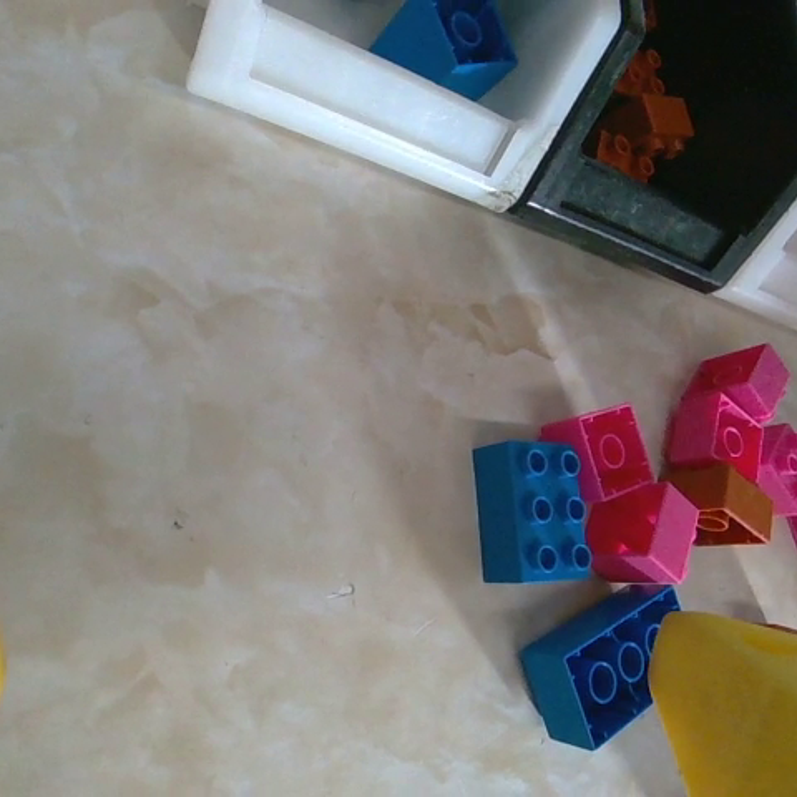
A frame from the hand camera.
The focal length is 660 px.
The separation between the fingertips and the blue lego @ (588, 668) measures sixteen centimetres.
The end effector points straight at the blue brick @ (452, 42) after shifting four centimetres to the right and nine centimetres up.
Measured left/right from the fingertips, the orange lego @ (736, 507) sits sixteen centimetres to the right.
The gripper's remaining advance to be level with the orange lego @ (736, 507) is fourteen centimetres.
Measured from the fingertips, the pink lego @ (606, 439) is nineteen centimetres away.
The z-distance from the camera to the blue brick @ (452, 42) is twenty-two centimetres.
